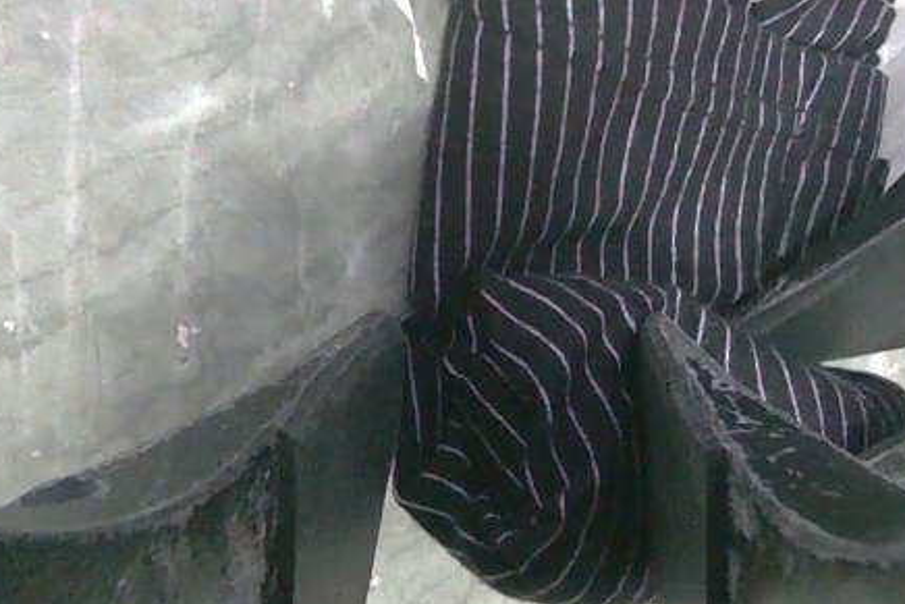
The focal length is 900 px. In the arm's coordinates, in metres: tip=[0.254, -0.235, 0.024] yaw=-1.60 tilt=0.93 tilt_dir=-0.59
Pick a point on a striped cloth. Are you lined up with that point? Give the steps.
Striped cloth: pixel (663, 94)
Where the gripper would land if lowered vertically: (510, 324)
Gap right in the image ≈ 0.033 m
Gap up in the image ≈ 0.039 m
Image right, in the arm's axes = (cos(yaw), sin(yaw)) = (cos(-1.60), sin(-1.60)) = (-0.029, -1.000)
Image up, in the arm's axes = (-sin(yaw), cos(yaw)) = (1.000, -0.029)
Move = gap right × image right + gap up × image up = 0.033 × (-0.029, -1.000) + 0.039 × (1.000, -0.029) = (0.038, -0.034) m
Target = tip + move = (0.254, -0.235) + (0.038, -0.034) = (0.292, -0.269) m
Length of the move = √(0.038² + (-0.034)²) = 0.051 m
Lined up (within 0.02 m)? 0.051 ≥ 0.02, so no
